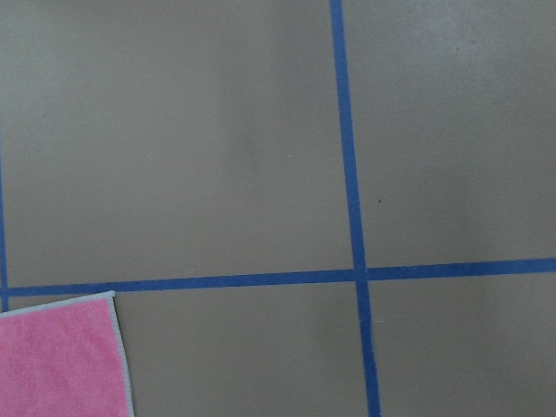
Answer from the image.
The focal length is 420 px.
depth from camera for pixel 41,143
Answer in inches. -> approx. 17.7 in
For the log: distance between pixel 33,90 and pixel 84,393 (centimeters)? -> approx. 32.6 cm
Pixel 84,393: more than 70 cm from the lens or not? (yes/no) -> no
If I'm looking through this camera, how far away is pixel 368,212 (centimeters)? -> approx. 32.9 cm
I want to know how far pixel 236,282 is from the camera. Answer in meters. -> approx. 0.363 m
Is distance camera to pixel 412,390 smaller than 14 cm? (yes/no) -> no
